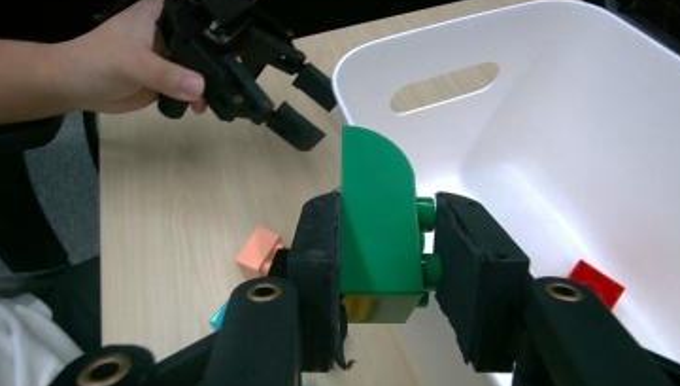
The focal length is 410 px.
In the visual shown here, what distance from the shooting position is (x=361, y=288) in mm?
92

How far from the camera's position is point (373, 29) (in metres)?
0.504

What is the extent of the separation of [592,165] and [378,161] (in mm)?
236

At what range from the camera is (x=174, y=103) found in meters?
0.336

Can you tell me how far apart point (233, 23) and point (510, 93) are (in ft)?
0.678

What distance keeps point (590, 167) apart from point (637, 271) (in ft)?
0.254

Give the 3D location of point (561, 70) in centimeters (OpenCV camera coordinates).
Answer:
(15.2, -8.3, 27.6)

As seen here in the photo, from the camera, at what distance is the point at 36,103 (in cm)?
31.0

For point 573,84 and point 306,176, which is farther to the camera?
point 306,176

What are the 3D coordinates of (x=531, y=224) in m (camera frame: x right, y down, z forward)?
(0.152, 0.025, 0.320)

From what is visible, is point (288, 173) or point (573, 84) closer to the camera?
point (573, 84)

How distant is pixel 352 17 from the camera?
93.1cm

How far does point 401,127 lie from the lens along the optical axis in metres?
0.291

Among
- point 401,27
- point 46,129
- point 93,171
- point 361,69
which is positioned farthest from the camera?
point 93,171

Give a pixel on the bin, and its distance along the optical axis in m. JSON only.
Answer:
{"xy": [558, 114], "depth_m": 0.293}

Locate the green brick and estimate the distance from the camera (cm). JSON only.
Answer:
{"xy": [378, 214], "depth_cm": 10.3}

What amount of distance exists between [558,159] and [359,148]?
0.818ft

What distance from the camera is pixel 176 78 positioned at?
0.271m

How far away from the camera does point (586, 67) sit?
0.859ft
